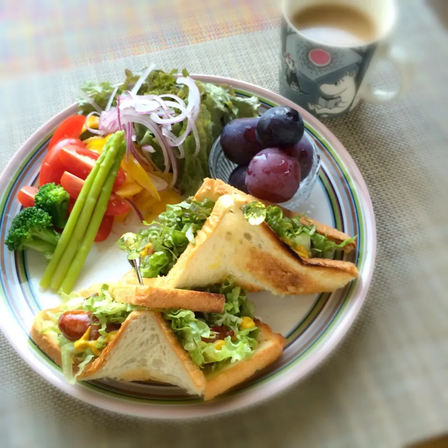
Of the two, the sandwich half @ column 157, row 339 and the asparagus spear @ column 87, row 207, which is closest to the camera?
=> Pretty sure it's the sandwich half.
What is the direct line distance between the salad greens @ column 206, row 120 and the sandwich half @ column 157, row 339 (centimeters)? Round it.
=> Somewhere around 17cm.
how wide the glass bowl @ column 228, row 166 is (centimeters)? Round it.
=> roughly 8cm
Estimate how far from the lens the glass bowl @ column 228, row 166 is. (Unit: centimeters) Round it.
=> Depth: 47cm.
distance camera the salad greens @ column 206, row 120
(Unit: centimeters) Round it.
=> I'd say 48cm.
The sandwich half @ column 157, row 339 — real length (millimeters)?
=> 151mm end to end.
